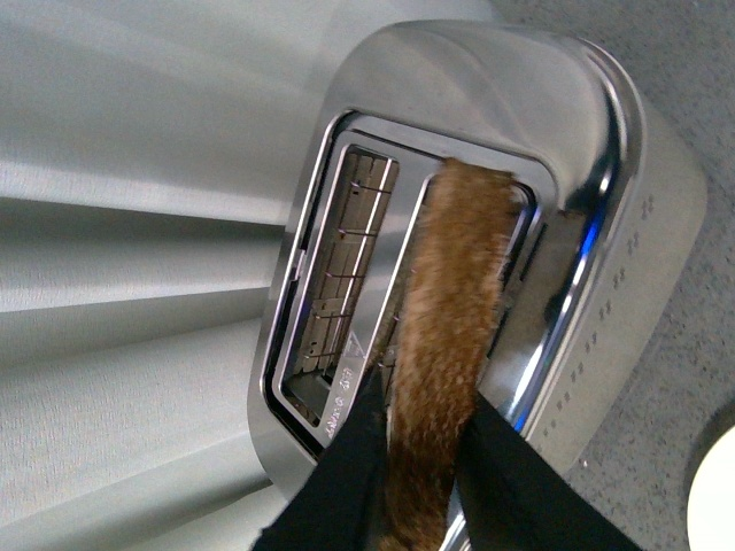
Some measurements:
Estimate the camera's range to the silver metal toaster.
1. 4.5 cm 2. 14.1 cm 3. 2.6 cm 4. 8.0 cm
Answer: 2
